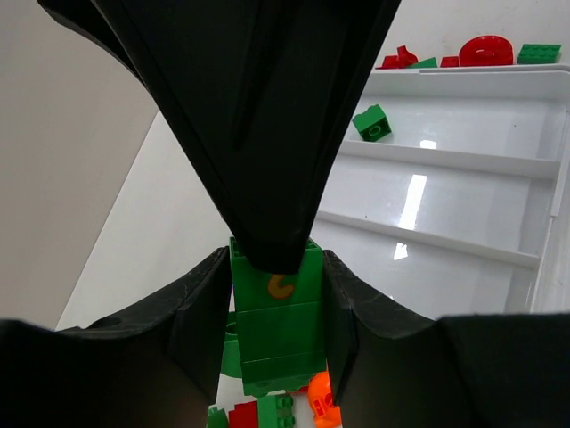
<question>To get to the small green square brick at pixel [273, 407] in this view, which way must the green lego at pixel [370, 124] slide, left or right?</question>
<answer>left</answer>
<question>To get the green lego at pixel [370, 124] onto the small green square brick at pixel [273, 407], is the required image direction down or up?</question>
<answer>down</answer>
